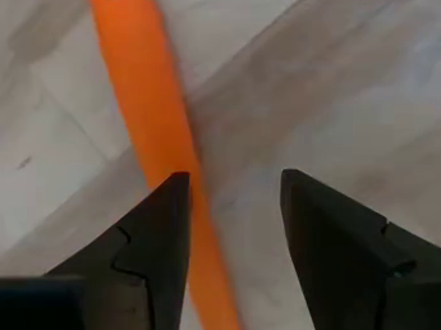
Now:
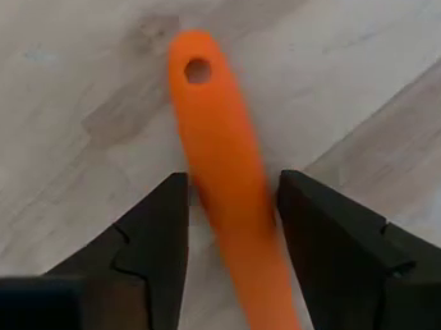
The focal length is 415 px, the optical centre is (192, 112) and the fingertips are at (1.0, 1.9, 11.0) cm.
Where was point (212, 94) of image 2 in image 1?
[126, 7]
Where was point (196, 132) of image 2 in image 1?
[115, 45]
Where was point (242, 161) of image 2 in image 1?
[159, 73]
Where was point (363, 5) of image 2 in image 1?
out of view
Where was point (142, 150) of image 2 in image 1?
[60, 63]
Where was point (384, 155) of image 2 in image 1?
[285, 64]
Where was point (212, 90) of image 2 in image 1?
[126, 3]
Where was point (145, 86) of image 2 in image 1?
[57, 4]
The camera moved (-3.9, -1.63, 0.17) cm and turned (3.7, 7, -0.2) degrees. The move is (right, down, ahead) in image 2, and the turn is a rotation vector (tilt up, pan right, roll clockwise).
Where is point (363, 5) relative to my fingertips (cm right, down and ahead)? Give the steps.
Same point in image 1: out of view, so can't triangulate
Depth by eye ~ 10.5 cm
Right of the camera = (x - centre x) * depth / focal length = (363 - 192) * 10.5 / 415 = 4.3 cm
Down from the camera = (y - centre y) * depth / focal length = (5 - 112) * 10.5 / 415 = -2.7 cm
Offset = (right, down, depth) - fingertips = (4.3, -2.7, 10.5) - (1.0, 1.9, 11.0) = (3.3, -4.6, -0.5) cm
Between the fingers? no
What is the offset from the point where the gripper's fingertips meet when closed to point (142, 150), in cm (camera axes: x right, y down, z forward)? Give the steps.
Same point in image 1: (60, 63)
Lens distortion: small
Without the rotation = (60, 63) rotated by (-3.7, -7, 0.2) degrees = (3, 88)
Shift in x = 3 - 142 = -139 px
Pixels from centre = 3 - 192 = -189 px
Depth = (focal length * move right - pixels from centre * move ahead) / shift = (415 * (-3.9) - (-189) * 0.17) / (-139) = (-1618.5 - (-32.13)) / (-139) = -1586.37 / (-139) = 11.4 cm
Right of the camera = (x - centre x) * depth / focal length = (142 - 192) * 11.4 / 415 = -1.4 cm
Down from the camera = (y - centre y) * depth / focal length = (150 - 112) * 11.4 / 415 = 1.0 cm
Offset = (right, down, depth) - fingertips = (-1.4, 1.0, 11.4) - (1.0, 1.9, 11.0) = (-2.4, -0.9, 0.4) cm
Between the fingers? maybe
